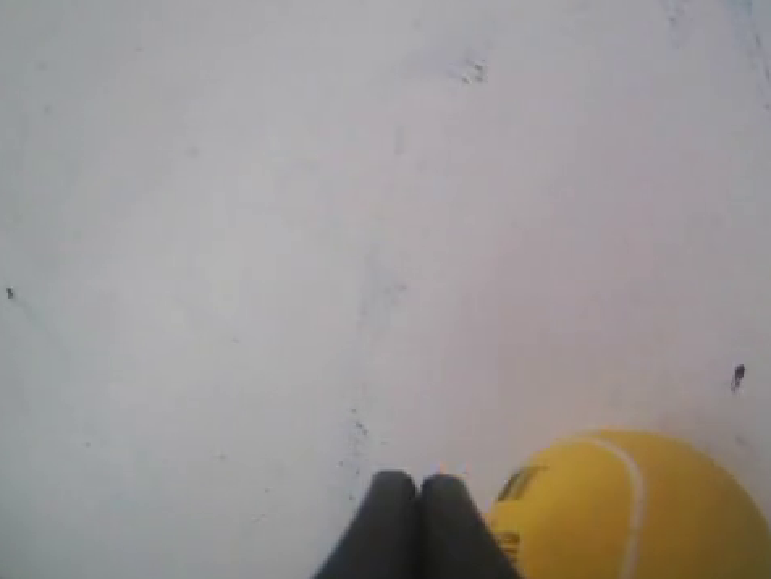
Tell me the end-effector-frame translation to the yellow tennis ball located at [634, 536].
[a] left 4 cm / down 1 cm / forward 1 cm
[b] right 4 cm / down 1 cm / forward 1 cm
[b]
